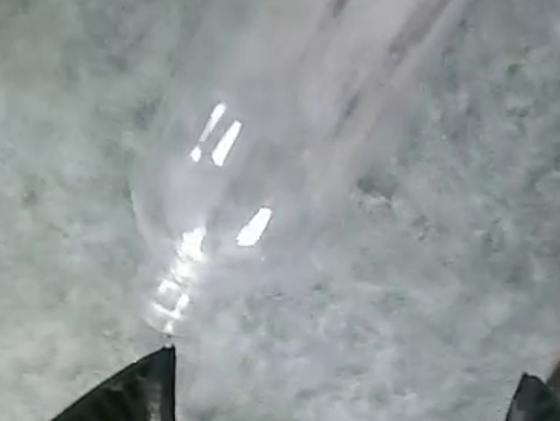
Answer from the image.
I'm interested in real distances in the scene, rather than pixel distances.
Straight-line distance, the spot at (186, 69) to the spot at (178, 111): 10mm.
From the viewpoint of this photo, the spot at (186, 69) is 161mm away.
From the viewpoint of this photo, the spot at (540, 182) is 180mm away.
